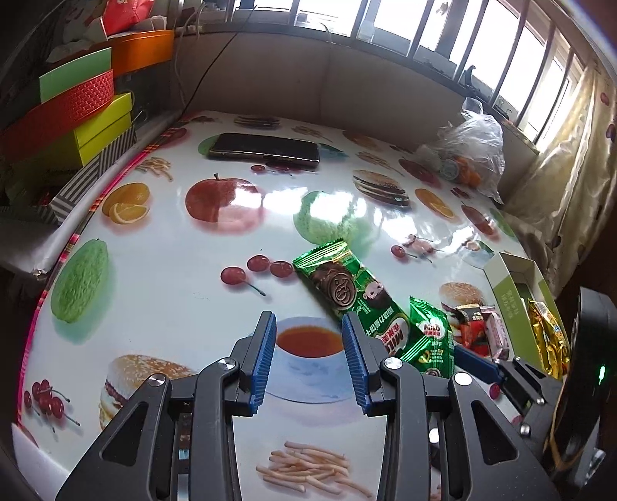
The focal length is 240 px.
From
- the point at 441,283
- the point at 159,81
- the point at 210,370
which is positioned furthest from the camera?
the point at 159,81

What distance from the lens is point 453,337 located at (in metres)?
0.19

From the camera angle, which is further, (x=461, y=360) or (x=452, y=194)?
(x=452, y=194)

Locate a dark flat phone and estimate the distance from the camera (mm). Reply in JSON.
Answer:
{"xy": [266, 148], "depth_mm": 321}

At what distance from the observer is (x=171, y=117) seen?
1.245ft

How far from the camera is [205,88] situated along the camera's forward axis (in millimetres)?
380

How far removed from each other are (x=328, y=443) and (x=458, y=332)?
168mm

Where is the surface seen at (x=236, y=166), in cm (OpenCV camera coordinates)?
(-9.4, -12.3, 28.9)

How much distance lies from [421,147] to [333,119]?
0.679 feet

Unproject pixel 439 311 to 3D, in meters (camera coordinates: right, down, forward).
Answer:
(0.125, 0.049, 0.195)

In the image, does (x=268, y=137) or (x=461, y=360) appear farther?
(x=268, y=137)

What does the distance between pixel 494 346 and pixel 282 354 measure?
22.2 centimetres

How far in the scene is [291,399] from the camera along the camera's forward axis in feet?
0.46

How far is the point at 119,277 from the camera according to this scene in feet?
0.52

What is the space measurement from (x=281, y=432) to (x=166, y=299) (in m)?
0.13

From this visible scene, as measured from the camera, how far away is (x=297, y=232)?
0.23 meters

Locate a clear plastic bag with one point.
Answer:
[474, 146]

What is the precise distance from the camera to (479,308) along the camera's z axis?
0.21 metres

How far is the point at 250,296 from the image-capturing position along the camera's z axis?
182 mm
